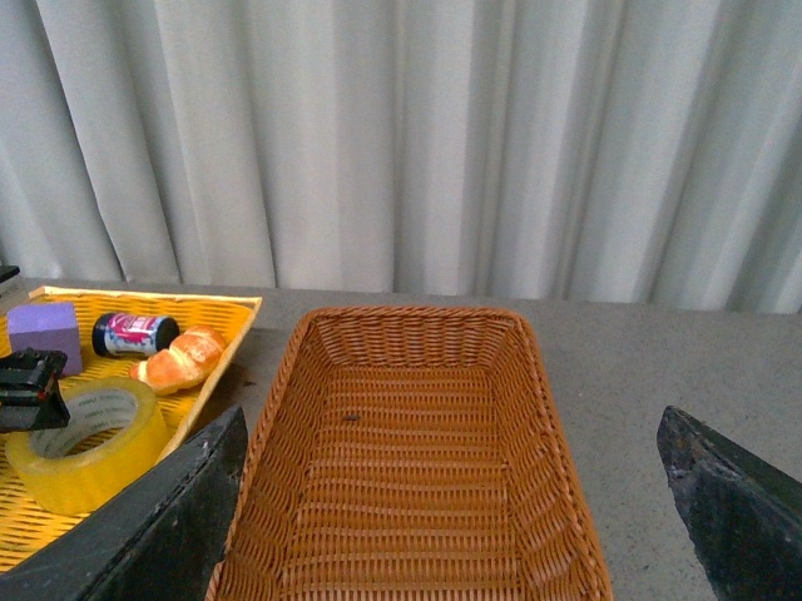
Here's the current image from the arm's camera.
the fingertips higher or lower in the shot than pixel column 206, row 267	lower
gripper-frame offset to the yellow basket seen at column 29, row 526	left: 29.9 cm; down: 27.2 cm; forward: 17.1 cm
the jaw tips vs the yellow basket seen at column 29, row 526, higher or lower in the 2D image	higher
